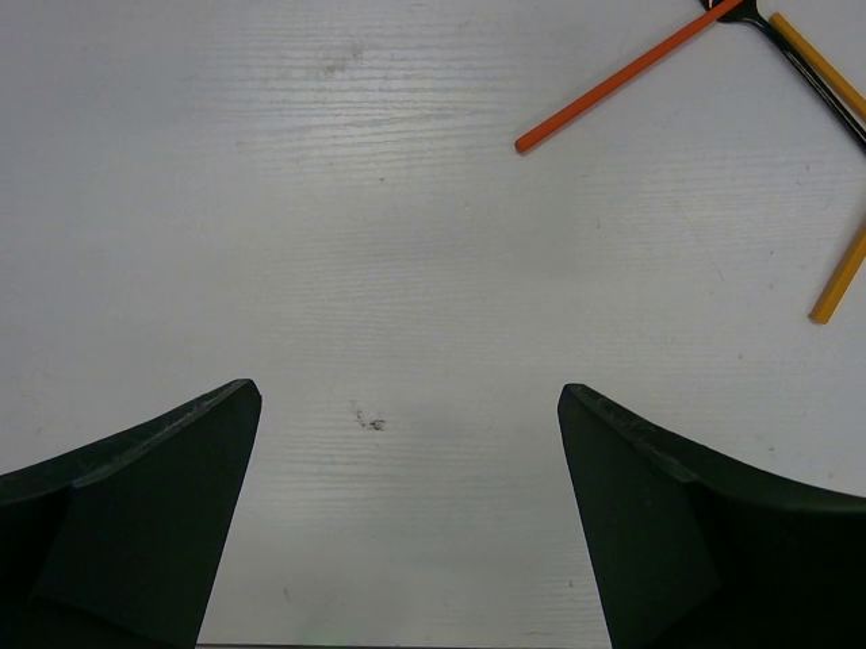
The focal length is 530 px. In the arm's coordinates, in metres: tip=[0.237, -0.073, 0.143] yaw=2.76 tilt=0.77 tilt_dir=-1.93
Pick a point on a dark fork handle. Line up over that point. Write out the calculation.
Dark fork handle: at (812, 75)
Spot straight below the gripper: (422, 336)
Offset right in the image ≈ 0.186 m
Offset up in the image ≈ 0.129 m
Image right, in the arm's axes = (cos(yaw), sin(yaw)) = (cos(2.76), sin(2.76)) = (-0.928, 0.372)
Image up, in the arm's axes = (-sin(yaw), cos(yaw)) = (-0.372, -0.928)
Move = offset right * image right + offset up * image up = 0.186 * (-0.928, 0.372) + 0.129 * (-0.372, -0.928) = (-0.221, -0.051) m
New position = tip + move = (0.237, -0.073) + (-0.221, -0.051) = (0.016, -0.124) m
Length of the move = sqrt((-0.221)^2 + (-0.051)^2) = 0.227 m
Lined up before moving (within 0.02 m)? 0.227 >= 0.02, so no
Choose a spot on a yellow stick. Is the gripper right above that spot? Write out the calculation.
Yellow stick: at (839, 271)
Spot straight below the gripper: (422, 336)
Offset right in the image ≈ 0.211 m
Offset up in the image ≈ 0.035 m
Image right, in the arm's axes = (cos(yaw), sin(yaw)) = (cos(2.76), sin(2.76)) = (-0.928, 0.372)
Image up, in the arm's axes = (-sin(yaw), cos(yaw)) = (-0.372, -0.928)
Move = offset right * image right + offset up * image up = 0.211 * (-0.928, 0.372) + 0.035 * (-0.372, -0.928) = (-0.209, 0.046) m
New position = tip + move = (0.237, -0.073) + (-0.209, 0.046) = (0.028, -0.027) m
Length of the move = sqrt((-0.209)^2 + 0.046^2) = 0.214 m
Lined up (within 0.02 m)? 0.214 >= 0.02, so no
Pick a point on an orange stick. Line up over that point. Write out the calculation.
Orange stick: at (629, 75)
Spot straight below the gripper: (422, 336)
Offset right in the image ≈ 0.100 m
Offset up in the image ≈ 0.129 m
Image right, in the arm's axes = (cos(yaw), sin(yaw)) = (cos(2.76), sin(2.76)) = (-0.928, 0.372)
Image up, in the arm's axes = (-sin(yaw), cos(yaw)) = (-0.372, -0.928)
Move = offset right * image right + offset up * image up = 0.100 * (-0.928, 0.372) + 0.129 * (-0.372, -0.928) = (-0.141, -0.083) m
New position = tip + move = (0.237, -0.073) + (-0.141, -0.083) = (0.096, -0.156) m
Length of the move = sqrt((-0.141)^2 + (-0.083)^2) = 0.164 m
Lined up before moving (within 0.02 m)? 0.164 >= 0.02, so no
